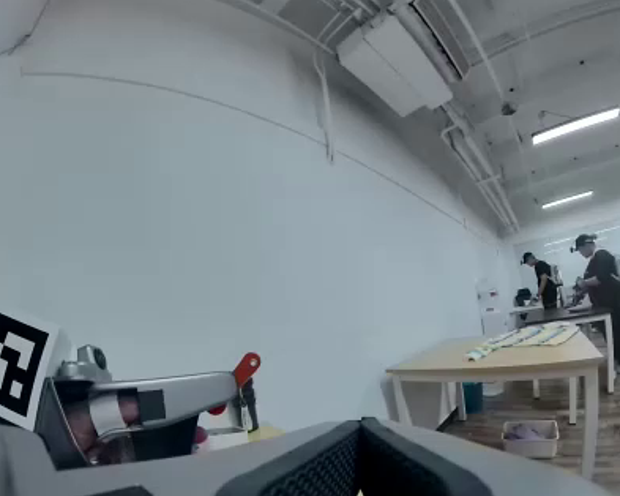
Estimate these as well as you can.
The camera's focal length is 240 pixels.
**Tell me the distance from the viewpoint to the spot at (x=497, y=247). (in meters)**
4.243

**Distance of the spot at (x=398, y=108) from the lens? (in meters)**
1.975

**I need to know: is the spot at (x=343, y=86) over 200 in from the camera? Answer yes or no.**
no

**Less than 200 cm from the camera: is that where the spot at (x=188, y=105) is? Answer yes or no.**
yes

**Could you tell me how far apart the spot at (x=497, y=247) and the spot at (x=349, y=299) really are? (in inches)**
193.0

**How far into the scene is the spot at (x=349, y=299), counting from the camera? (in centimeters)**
120.4

